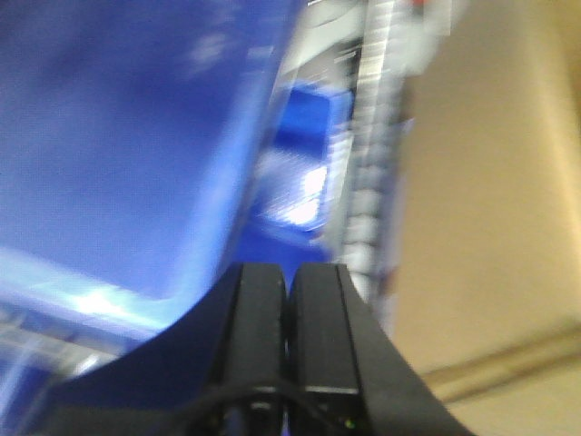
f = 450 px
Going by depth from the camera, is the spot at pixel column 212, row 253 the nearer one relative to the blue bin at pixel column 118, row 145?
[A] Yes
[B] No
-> A
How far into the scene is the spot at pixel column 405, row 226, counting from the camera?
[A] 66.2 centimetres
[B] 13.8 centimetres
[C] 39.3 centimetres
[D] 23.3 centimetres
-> C
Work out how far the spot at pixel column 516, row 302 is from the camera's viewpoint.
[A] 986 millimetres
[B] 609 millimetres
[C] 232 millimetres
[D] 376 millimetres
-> C
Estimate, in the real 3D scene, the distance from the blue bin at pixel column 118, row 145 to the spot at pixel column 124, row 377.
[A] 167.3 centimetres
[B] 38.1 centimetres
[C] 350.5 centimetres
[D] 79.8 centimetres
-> B
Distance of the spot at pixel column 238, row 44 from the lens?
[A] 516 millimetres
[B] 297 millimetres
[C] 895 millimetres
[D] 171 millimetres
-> A
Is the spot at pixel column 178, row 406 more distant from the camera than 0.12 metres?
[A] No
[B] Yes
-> A
